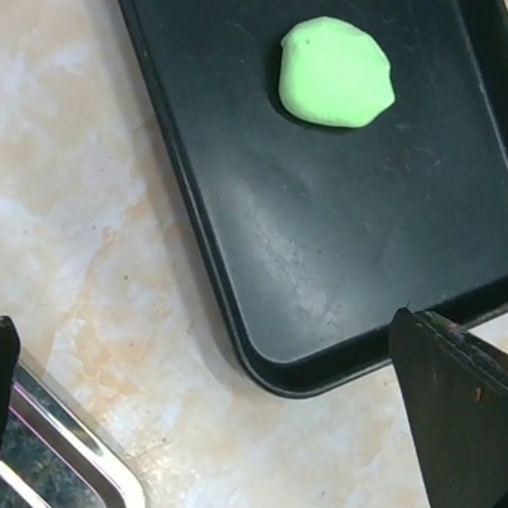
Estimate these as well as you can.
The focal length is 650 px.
How far from the camera would you say the lime-green dough seen at (334,63) is?
1: 141.8 inches 2: 14.4 inches 3: 30.8 inches 4: 66.1 inches
Answer: 2
Before the grasp: does the lime-green dough seen at (334,63) fit within a 6 inches grip aperture?
1: Yes 2: No
Answer: 1
How far from the lime-green dough seen at (334,63) is the black tray seen at (379,219)?
1: 3.8 inches 2: 5.7 inches 3: 2.6 inches
Answer: 1
From the camera, how far is the black tray seen at (379,219)?
1: 26.8 inches 2: 5.1 inches 3: 15.4 inches 4: 8.9 inches
Answer: 3
